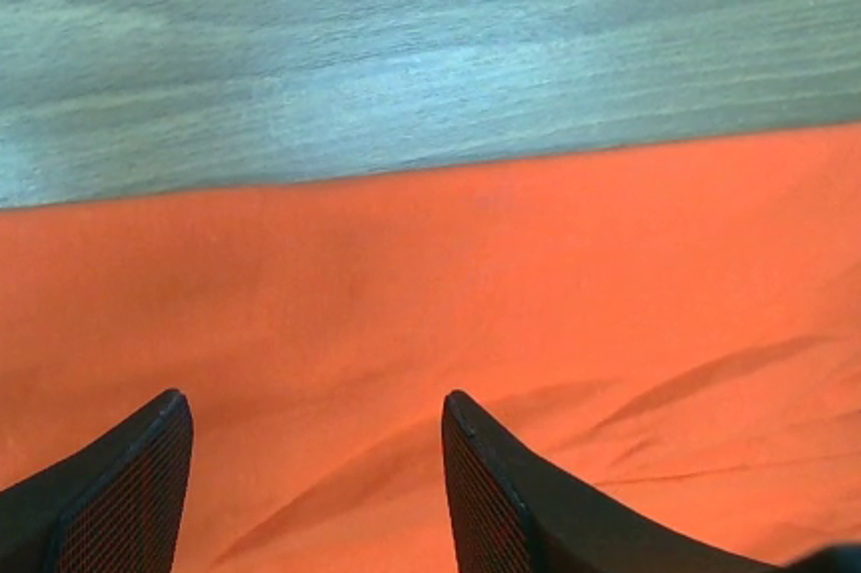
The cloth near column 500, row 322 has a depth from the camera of 23.4 cm.
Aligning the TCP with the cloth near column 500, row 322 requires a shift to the right.
